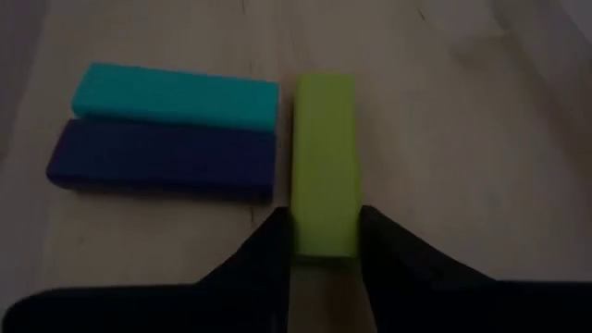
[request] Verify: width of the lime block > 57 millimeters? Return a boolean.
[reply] False
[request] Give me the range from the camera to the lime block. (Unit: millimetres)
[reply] 105
